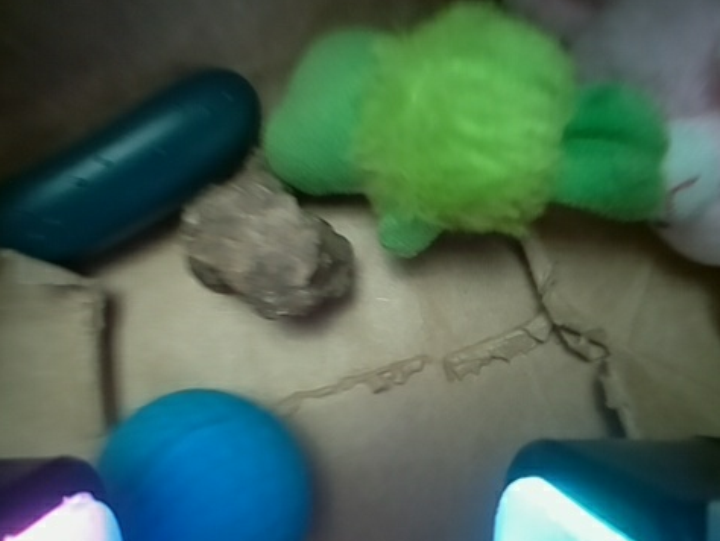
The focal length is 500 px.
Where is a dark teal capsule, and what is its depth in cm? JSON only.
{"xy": [125, 164], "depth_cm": 10.6}
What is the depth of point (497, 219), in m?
0.087
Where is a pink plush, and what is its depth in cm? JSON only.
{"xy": [701, 111], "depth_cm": 8.3}
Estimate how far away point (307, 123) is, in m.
0.100
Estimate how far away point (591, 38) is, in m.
0.095
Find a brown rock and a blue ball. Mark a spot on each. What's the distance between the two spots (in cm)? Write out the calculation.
Brown rock: pixel (272, 242), depth ≈ 9.6 cm
Blue ball: pixel (207, 502), depth ≈ 8.1 cm
Difference in the image plane ≈ 4.6 cm
Depth difference = 9.6 - 8.1 = 1.5 cm
Total distance = √(difference in the image plane² + depth difference²) = √(4.6² + 1.5²) = 4.8 cm
